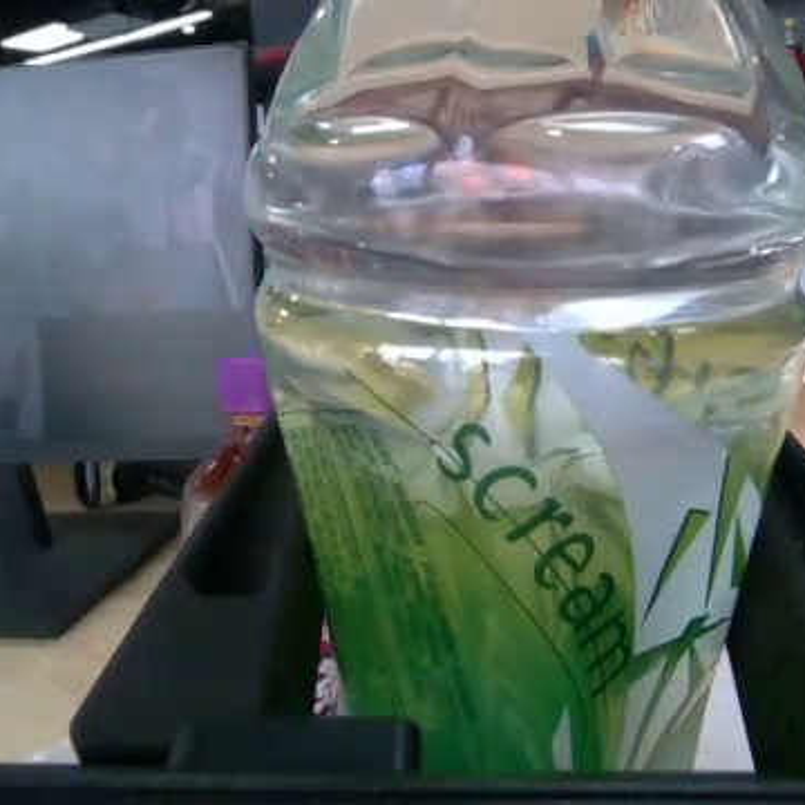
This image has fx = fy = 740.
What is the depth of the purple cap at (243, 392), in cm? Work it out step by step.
Real span ≈ 1.9 cm
Edge pixels: (243, 358), (243, 414)
Span in the image = 414 - 358 = 56 px
Distance from the camera = focal length * real span / span in the image = 740 * 1.9 / 56 = 25.1 cm
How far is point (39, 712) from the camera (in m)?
0.42
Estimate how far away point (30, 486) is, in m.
0.58
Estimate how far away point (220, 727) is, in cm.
6.5
